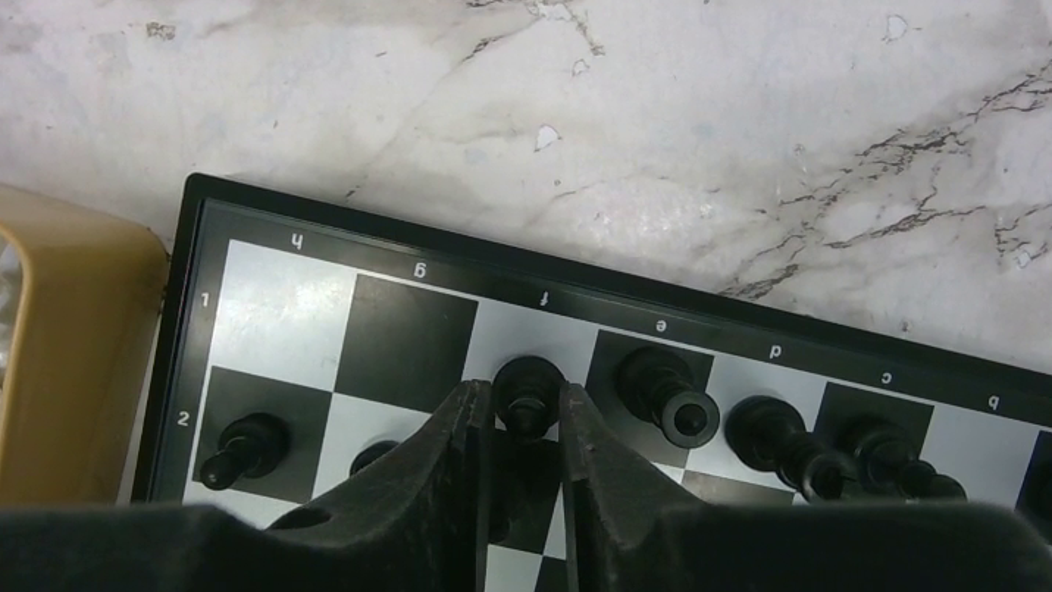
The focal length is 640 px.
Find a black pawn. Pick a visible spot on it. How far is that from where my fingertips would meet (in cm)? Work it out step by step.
Where the fingertips would meet: pixel (524, 396), depth: about 14.9 cm
Black pawn: pixel (251, 450), depth: about 15.7 cm
Forward = object depth - fingertip depth = 15.7 - 14.9 = 0.8 cm
Right of the fingertips: about -6.8 cm
Down from the fingertips: about 1.4 cm
Straight-line distance = sqrt(forward^2 + right^2 + down^2) = sqrt(0.8^2 + (-6.8)^2 + 1.4^2) = 7.0 cm
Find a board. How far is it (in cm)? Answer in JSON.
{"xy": [343, 310], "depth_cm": 16.3}
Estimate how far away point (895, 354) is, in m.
0.171
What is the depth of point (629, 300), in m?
0.165
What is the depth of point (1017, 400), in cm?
17.3
